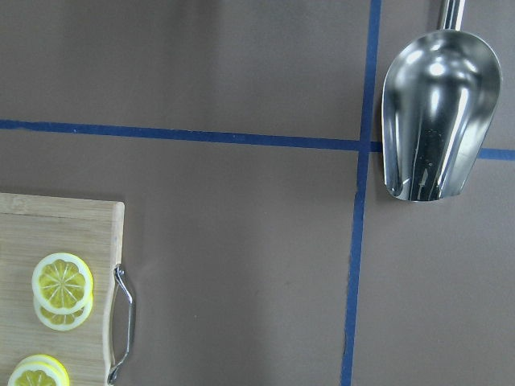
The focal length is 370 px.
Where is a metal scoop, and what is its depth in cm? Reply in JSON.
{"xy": [434, 113], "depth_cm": 33.1}
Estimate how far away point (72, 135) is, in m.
0.379
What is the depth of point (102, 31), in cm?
37.6
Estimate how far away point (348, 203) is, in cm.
36.2
